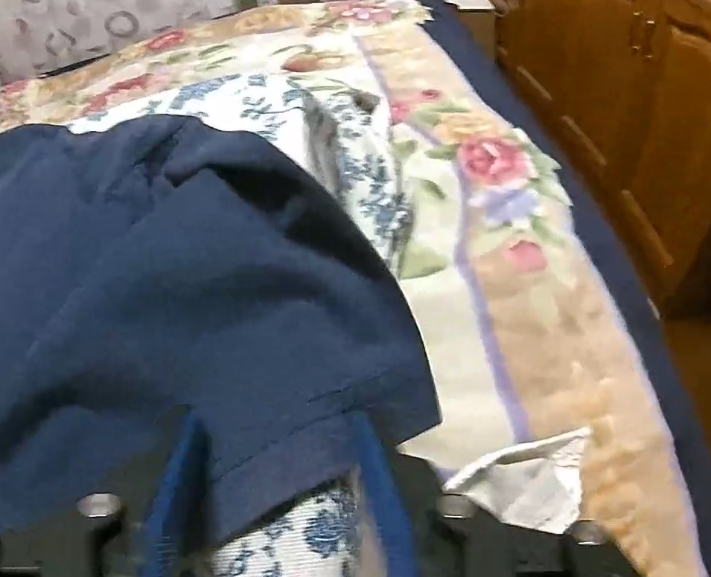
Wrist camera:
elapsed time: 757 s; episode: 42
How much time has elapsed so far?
757 s
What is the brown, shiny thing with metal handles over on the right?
It's a wooden cabinet with panelled doors.
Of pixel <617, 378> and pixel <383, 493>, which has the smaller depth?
Pixel <383, 493> is nearer.
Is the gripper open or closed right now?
It's open.
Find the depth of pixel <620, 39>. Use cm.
Its depth is about 88.7 centimetres.
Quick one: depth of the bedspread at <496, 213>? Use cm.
I'd say 53.9 centimetres.
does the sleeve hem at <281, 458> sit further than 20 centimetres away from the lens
No
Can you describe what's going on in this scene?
A gripper with two blue-lined fingers is held over a bed with a flowery cover in cream, peach and purple. A dark navy piece of clothing lies on top of white fabric with a blue floral print, and a small crumpled white piece sits nearby. Brown wooden cabinets stand along the right side.
